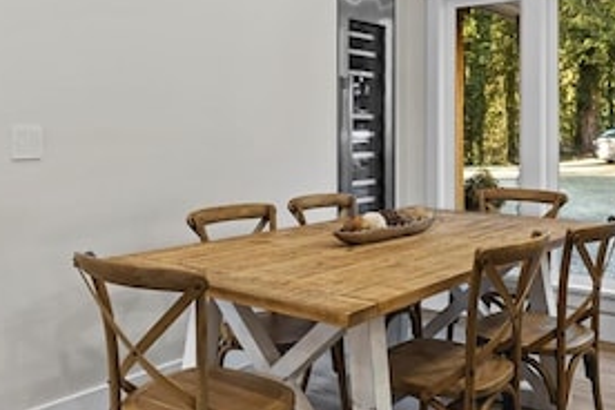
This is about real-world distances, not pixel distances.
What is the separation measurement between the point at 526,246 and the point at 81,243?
1839 mm

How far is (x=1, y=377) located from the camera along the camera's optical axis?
2799 millimetres

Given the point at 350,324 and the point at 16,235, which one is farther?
the point at 16,235

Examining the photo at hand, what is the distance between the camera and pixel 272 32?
12.8ft

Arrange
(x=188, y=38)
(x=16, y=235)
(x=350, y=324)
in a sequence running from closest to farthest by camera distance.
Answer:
(x=350, y=324), (x=16, y=235), (x=188, y=38)

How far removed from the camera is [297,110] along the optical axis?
13.5 ft

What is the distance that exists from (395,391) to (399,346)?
0.34 meters

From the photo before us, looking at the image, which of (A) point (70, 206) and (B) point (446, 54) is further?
(B) point (446, 54)

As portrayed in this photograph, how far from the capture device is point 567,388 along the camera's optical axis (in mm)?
2500

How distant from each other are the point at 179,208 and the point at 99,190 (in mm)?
453

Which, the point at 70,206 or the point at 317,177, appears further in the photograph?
the point at 317,177

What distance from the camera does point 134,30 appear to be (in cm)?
316

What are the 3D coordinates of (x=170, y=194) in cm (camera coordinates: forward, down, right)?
(337, -5, -63)

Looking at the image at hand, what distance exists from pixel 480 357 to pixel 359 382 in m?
0.39

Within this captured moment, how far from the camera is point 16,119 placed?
277 centimetres

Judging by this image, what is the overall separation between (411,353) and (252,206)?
1079 mm

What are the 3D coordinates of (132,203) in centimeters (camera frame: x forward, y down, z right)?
(320, -1, -76)

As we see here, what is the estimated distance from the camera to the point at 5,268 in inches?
109

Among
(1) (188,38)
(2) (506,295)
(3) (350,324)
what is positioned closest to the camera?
(3) (350,324)

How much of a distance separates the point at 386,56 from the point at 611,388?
246 cm

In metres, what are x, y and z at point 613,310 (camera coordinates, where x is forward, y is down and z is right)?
(4.13, 0.60, 1.75)

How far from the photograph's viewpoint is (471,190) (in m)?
4.88

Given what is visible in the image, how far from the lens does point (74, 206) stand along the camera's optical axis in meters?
2.98
